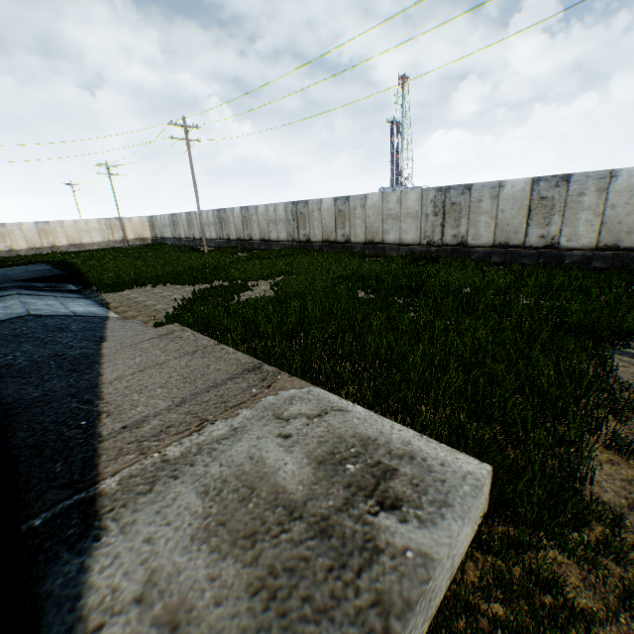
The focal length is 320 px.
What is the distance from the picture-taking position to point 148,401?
4.25 meters

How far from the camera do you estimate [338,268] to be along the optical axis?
1518 centimetres

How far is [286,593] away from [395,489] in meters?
1.14

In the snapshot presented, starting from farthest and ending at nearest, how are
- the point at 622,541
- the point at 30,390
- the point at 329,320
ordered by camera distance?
the point at 329,320 → the point at 30,390 → the point at 622,541

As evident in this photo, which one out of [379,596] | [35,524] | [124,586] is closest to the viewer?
[379,596]

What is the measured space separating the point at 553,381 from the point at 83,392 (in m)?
6.93

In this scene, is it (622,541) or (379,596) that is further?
(622,541)

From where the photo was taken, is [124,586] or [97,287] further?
[97,287]

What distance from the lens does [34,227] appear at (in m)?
35.6

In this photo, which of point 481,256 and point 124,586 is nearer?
point 124,586

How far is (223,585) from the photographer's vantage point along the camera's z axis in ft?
6.80

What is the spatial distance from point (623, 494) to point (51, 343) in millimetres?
9460

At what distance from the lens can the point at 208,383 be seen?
4.62 meters

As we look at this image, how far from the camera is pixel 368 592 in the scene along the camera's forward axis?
1.99 meters

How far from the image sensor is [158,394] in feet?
14.5

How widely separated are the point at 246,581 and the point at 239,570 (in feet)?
0.30

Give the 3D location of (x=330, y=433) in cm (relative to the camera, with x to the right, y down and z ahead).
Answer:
(14, 126, 343)

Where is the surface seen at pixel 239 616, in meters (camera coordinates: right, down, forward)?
(-0.47, 1.80, 1.91)

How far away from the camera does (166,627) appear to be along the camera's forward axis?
1.88 meters

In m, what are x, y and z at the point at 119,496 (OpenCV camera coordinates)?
(-1.75, 1.59, 2.80)

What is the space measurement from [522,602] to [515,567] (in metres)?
0.48

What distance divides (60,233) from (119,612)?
155 feet

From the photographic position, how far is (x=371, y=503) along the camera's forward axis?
2.58 metres
